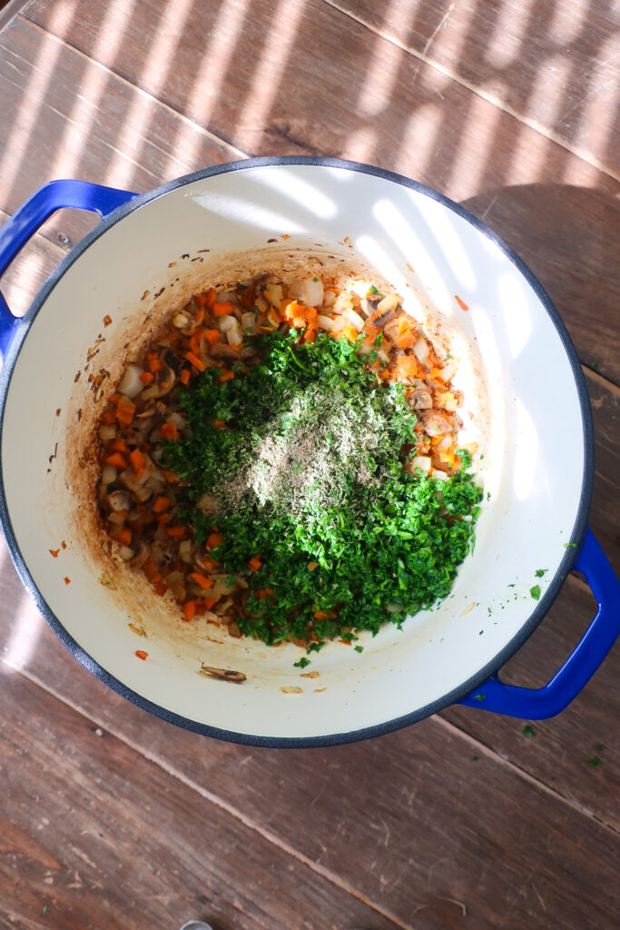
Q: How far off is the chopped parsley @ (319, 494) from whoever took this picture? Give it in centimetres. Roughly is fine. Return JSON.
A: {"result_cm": 37}
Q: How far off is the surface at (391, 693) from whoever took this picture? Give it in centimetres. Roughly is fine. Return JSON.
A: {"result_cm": 35}
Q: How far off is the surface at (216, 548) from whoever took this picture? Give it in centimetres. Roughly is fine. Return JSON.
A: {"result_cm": 38}
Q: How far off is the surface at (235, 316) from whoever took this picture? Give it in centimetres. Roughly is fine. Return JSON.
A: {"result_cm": 39}
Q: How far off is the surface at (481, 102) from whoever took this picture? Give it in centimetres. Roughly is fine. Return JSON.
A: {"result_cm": 40}
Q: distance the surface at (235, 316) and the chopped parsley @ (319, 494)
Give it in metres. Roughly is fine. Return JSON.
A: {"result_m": 0.09}
